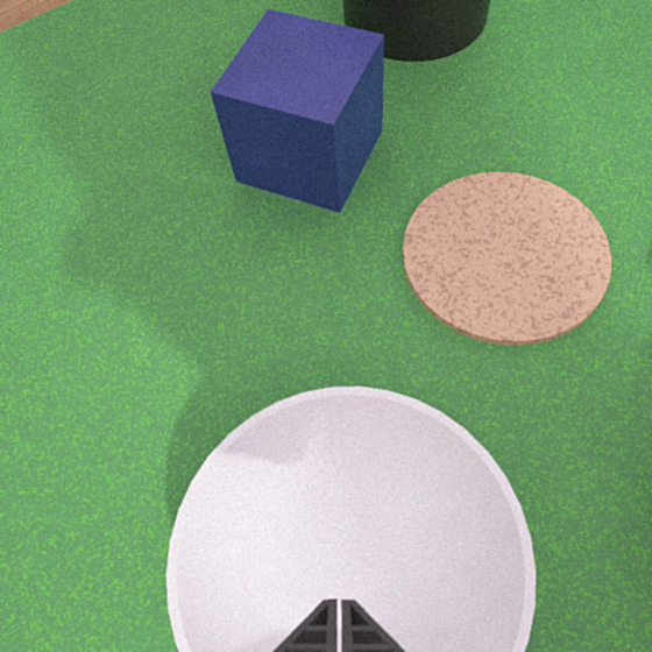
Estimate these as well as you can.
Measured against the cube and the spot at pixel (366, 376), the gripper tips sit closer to the spot at pixel (366, 376).
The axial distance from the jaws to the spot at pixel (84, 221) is 14.5 cm.
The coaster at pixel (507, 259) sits 17.5 cm from the gripper's fingertips.
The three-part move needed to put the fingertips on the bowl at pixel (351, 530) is 0.4 cm right, 0.3 cm up and 6.9 cm forward.
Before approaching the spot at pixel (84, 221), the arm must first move 12.3 cm left and 12.7 cm up.
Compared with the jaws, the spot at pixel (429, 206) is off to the right.
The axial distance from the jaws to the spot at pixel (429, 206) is 13.4 cm.
